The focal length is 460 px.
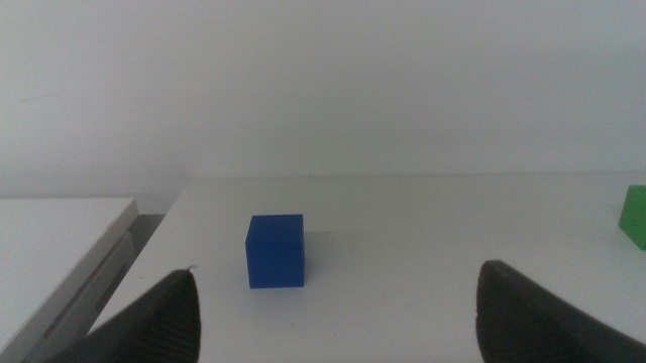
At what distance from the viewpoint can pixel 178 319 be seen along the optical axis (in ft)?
0.341

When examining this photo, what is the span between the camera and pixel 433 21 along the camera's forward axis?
1.829ft

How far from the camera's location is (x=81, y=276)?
0.465 metres

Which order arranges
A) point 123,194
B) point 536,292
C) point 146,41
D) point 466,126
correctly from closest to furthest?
point 536,292, point 146,41, point 466,126, point 123,194

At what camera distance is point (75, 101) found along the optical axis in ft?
1.983

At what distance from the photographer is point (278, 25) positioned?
1.842 ft

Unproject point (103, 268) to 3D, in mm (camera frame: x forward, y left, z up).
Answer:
(508, 242, -96)

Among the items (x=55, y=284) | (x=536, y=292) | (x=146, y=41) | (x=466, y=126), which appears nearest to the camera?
(x=536, y=292)

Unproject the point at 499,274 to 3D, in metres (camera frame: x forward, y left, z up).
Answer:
(0.106, -0.041, -0.022)

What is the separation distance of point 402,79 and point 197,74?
0.862 feet

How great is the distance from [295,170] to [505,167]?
293 mm

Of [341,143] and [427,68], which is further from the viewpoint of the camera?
[341,143]

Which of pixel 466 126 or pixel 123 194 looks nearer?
pixel 466 126

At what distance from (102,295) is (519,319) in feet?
1.626

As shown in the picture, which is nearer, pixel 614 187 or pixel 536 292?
pixel 536 292

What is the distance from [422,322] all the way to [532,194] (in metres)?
0.292

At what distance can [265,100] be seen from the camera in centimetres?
60.1

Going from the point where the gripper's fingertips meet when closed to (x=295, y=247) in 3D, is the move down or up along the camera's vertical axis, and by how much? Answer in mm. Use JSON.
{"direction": "down", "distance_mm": 27}

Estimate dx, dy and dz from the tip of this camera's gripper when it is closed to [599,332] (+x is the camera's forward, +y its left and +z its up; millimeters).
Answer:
(-38, -45, 4)

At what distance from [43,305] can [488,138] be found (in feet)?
1.782

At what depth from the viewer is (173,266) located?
1.517 ft

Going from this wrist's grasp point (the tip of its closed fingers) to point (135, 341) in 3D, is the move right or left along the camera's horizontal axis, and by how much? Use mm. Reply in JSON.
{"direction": "left", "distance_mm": 38}

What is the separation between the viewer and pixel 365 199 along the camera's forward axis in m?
0.583

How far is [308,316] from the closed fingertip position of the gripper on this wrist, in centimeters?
28.8

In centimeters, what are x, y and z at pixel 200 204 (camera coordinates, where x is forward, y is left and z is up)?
(58.3, 15.6, -2.9)

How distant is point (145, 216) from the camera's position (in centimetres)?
63.5

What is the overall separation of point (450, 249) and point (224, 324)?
0.784 ft
